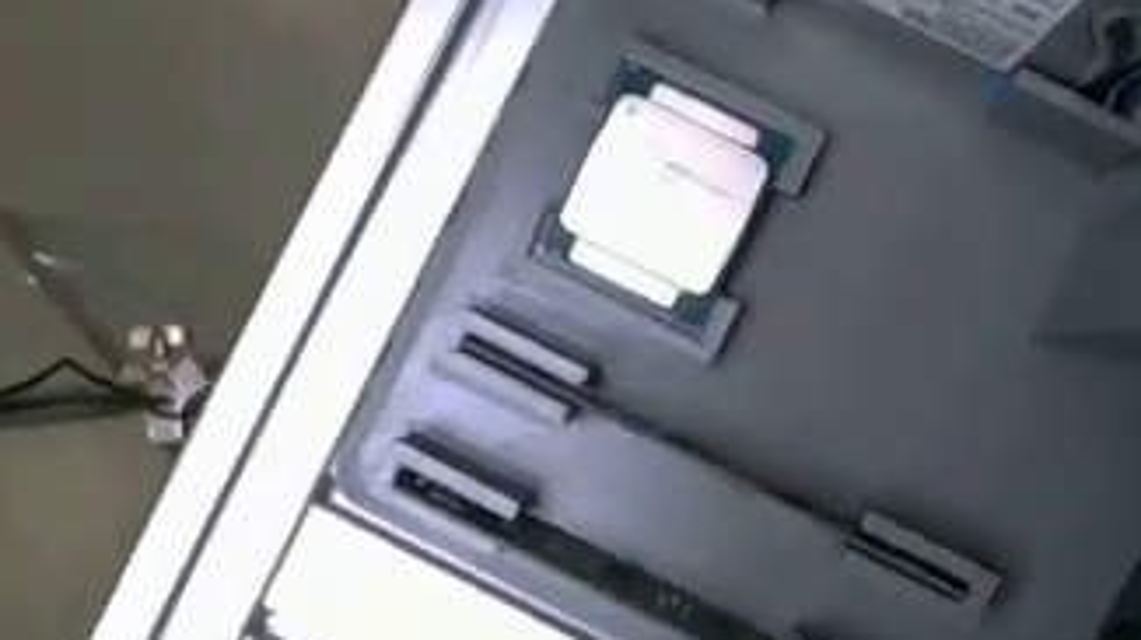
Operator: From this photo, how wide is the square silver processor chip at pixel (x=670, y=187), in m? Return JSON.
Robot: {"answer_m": 0.042}
